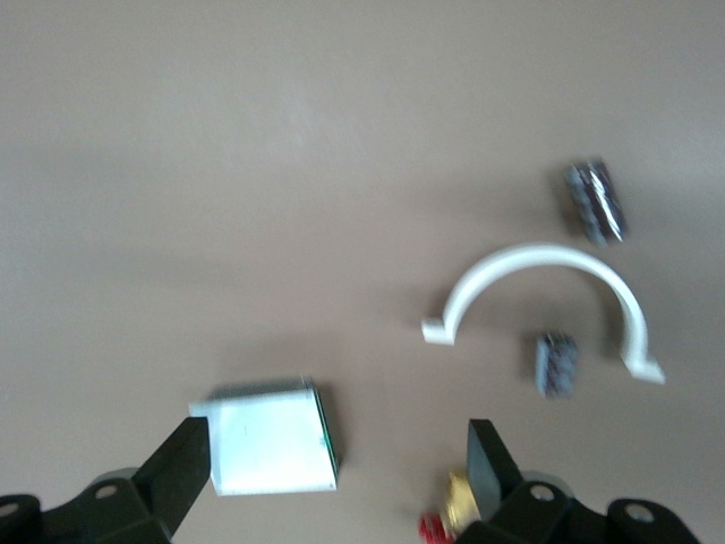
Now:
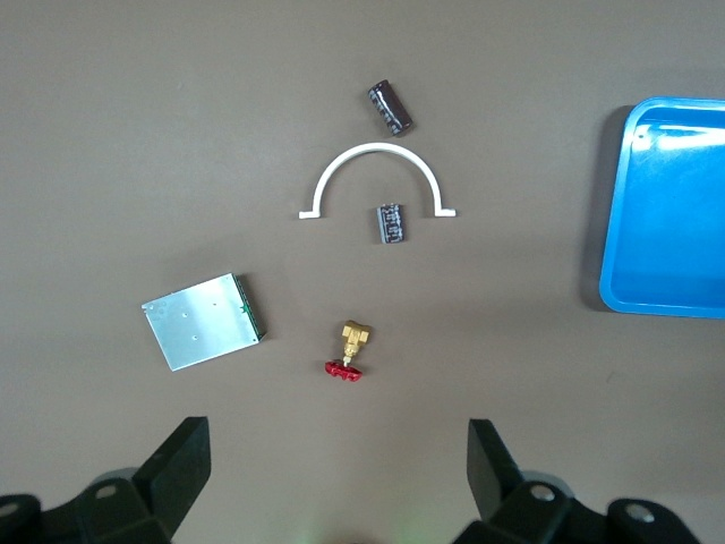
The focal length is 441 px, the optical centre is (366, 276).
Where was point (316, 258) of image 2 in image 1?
[432, 382]
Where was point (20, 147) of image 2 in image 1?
[59, 168]
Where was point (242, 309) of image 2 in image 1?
[322, 441]
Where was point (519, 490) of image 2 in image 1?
on the gripper
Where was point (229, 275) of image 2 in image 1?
[310, 392]
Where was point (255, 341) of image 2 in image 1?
[331, 486]
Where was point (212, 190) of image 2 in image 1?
[303, 267]
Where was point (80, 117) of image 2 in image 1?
[139, 139]
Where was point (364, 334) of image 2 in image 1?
hidden
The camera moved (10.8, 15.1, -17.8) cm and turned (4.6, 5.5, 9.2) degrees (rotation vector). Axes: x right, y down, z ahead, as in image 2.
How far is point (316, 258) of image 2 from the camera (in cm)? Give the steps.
Match in image 1: (432, 382)
Lens distortion: small
Without the rotation = (432, 382) rotated by (-4.6, -5.5, -9.2) degrees = (409, 410)
Disparity in y = 410 − 258 = 152 px
Pixels from centre = 410 − 276 = 134 px
Depth = (focal length × move down − pixels from centre × move ahead) / disparity = (441 × 15.1 − 134 × (-17.8)) / 152 = (6659.1 − (-2385.2)) / 152 = 9044.3 / 152 = 59.5 cm
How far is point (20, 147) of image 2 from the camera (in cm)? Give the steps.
Match in image 1: (59, 168)
Lens distortion: small
Without the rotation = (59, 168) rotated by (-4.6, -5.5, -9.2) degrees = (-16, 255)
Disparity in y = 255 − 147 = 108 px
Pixels from centre = 255 − 276 = -21 px
Depth = (focal length × move down − pixels from centre × move ahead) / disparity = (441 × 15.1 − (-21) × (-17.8)) / 108 = (6659.1 − 373.8) / 108 = 6285.3 / 108 = 58.2 cm
